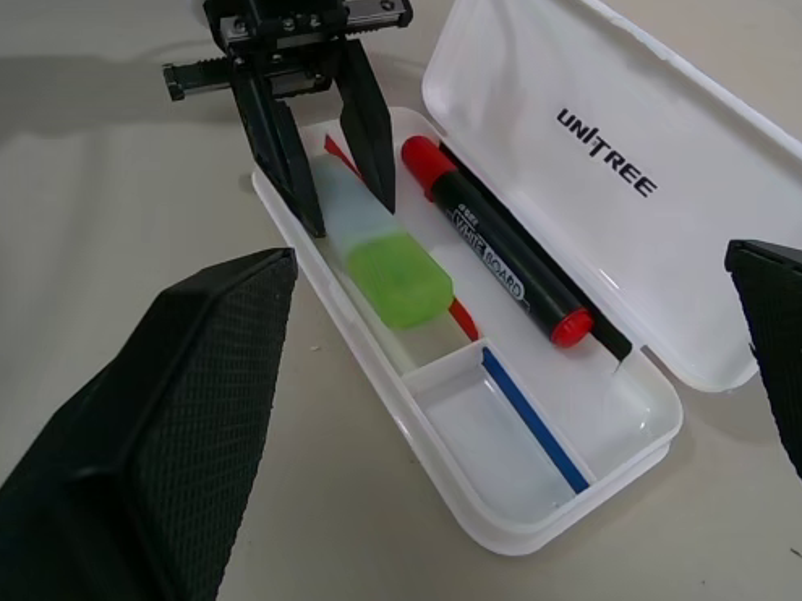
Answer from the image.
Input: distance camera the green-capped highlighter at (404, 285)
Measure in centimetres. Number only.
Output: 24
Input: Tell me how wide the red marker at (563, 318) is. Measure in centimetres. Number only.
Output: 2
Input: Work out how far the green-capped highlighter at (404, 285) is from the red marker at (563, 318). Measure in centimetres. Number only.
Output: 6
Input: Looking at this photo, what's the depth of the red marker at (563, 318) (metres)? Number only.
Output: 0.25
